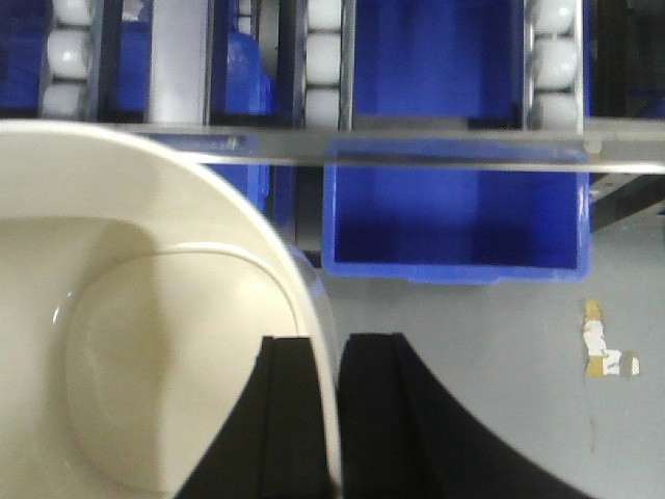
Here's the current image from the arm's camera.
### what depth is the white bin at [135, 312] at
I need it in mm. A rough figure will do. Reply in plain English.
It's roughly 175 mm from the lens.

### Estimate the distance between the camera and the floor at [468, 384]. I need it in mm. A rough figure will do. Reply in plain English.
Maybe 923 mm.

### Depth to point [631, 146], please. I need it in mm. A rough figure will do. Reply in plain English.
Around 316 mm.

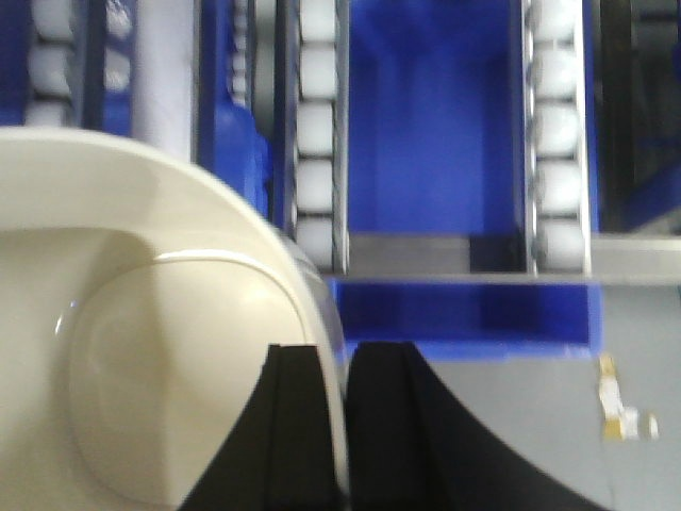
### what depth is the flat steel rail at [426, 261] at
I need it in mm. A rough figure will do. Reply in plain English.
It's roughly 312 mm from the lens.

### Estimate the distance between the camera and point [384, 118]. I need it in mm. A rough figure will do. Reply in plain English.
Maybe 834 mm.

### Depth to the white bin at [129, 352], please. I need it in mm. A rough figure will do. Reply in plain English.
Around 171 mm.

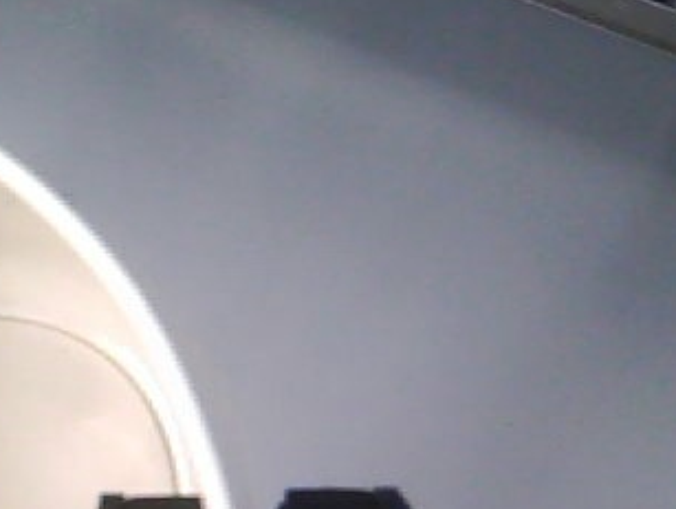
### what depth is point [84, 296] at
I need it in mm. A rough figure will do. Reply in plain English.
It's roughly 156 mm from the lens.

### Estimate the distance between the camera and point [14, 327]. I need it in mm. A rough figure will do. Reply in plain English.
Maybe 169 mm.

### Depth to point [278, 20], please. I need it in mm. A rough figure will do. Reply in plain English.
Around 1132 mm.

